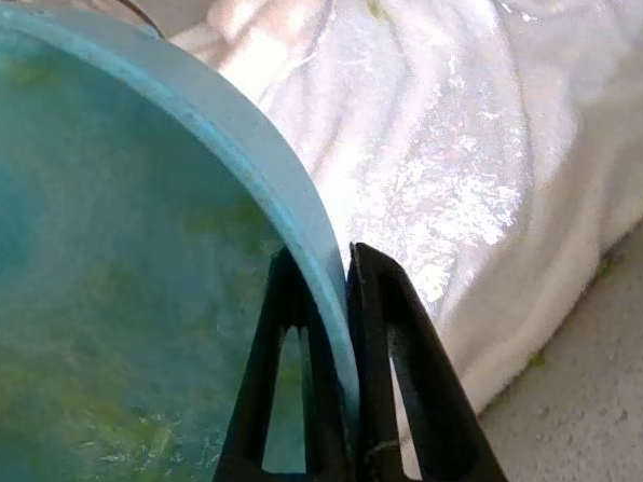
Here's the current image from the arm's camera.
the depth at the surface at x=610, y=159? Tell me briefly.
Answer:
The surface at x=610, y=159 appears at a camera distance of 360 millimetres.
the depth at the surface at x=460, y=341? Tell me briefly.
Answer:
The surface at x=460, y=341 appears at a camera distance of 372 millimetres.
the depth at the surface at x=369, y=77? Tell me briefly.
Answer:
The surface at x=369, y=77 appears at a camera distance of 358 millimetres.
the depth at the surface at x=325, y=164? Tell me briefly.
Answer:
The surface at x=325, y=164 appears at a camera distance of 362 millimetres.
